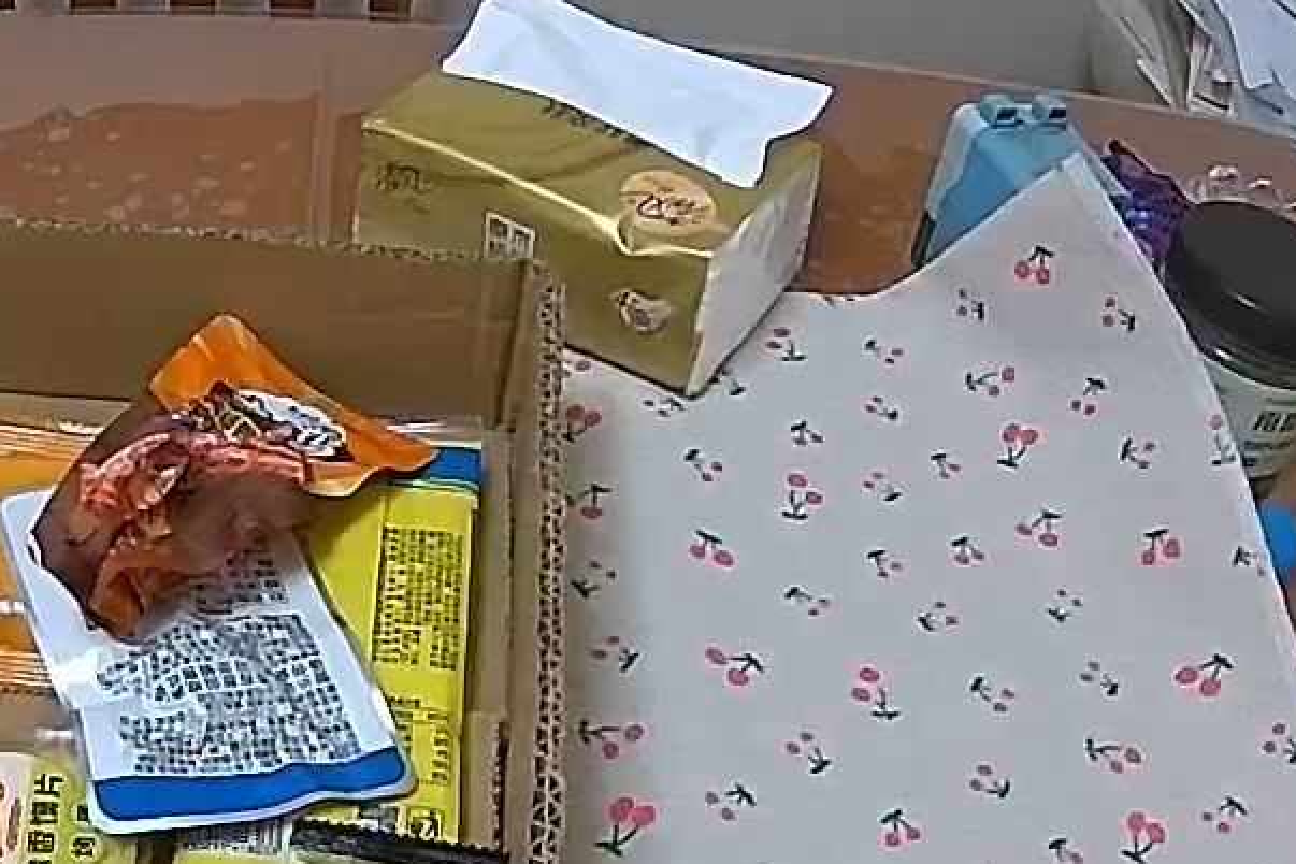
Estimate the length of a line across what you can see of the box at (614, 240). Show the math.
Physical size ≈ 15.0 cm
Edge pixels: (357, 195), (793, 273)
Size in pixels = sqrt((793 - 357)^2 + (273 - 195)^2) = 443 px
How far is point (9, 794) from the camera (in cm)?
35.3
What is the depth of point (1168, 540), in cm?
45.9
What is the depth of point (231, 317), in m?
0.46
